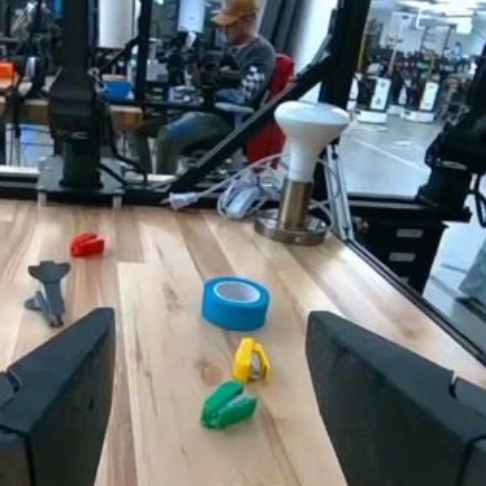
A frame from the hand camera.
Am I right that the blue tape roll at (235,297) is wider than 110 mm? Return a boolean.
False
